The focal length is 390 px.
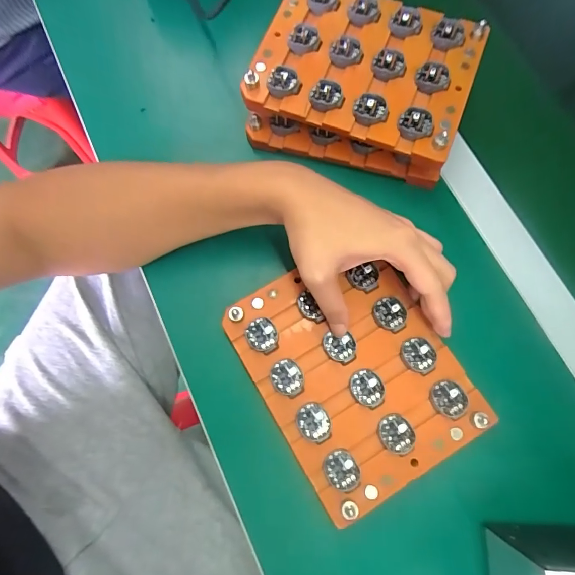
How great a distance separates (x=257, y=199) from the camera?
10.96 inches

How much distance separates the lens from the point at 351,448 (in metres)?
0.29

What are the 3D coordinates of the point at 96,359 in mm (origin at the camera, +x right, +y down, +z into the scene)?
(-207, 78, 418)

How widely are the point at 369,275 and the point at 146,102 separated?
51.8 cm

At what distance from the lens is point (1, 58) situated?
0.71 metres

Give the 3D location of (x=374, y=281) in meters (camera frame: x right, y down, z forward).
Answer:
(0.073, -0.005, 0.324)

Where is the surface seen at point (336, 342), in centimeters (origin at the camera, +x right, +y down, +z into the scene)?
(4.0, 4.5, 31.2)

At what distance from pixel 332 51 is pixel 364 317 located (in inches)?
9.23

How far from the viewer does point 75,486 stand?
0.39m

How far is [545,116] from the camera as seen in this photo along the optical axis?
1039 mm

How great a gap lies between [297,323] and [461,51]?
0.28 metres

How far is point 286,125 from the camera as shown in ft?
1.19

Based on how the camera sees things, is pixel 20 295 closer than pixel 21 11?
No

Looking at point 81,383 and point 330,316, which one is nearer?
point 330,316

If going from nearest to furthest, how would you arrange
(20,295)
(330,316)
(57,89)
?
(330,316)
(57,89)
(20,295)

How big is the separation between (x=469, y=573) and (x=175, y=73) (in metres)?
0.69

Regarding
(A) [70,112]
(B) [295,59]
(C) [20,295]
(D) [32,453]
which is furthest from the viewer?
(C) [20,295]

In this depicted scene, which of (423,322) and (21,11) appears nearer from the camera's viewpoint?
(423,322)

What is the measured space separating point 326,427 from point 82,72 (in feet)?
2.19

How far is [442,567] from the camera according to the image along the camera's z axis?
13.97 inches

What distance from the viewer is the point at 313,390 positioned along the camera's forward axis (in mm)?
306

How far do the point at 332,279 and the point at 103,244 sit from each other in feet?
0.62

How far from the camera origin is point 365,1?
353mm
